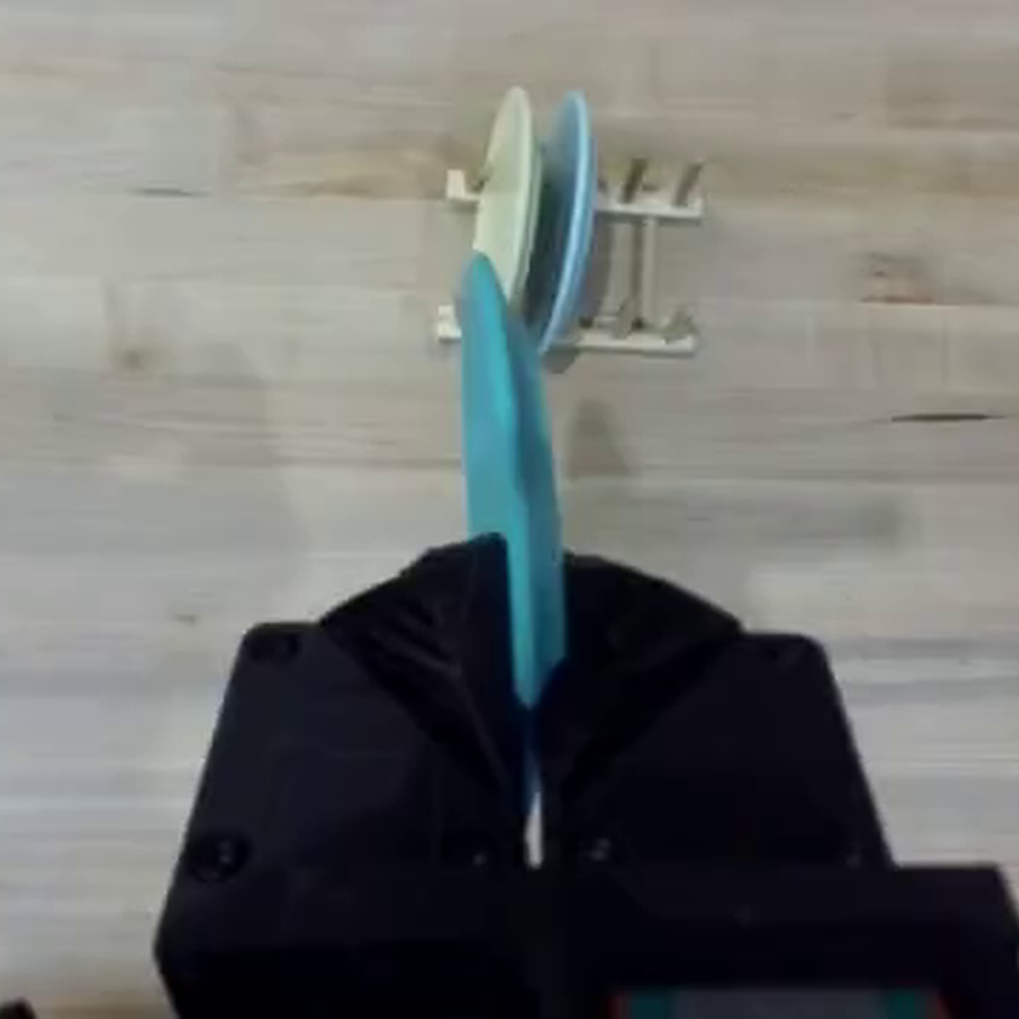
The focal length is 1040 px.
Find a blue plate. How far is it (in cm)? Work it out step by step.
Pixel: (567, 202)
Opposite edges: (547, 350), (580, 97)
Size in pixels = √((580 − 547)² + (350 − 97)²) = 255 px
Physical size ≈ 10.2 cm
Distance = focal length × physical size / size in pixels = 1040 × 10.2 / 255 = 41.6 cm
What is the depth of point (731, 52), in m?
0.530
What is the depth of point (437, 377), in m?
0.514
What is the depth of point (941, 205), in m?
0.530
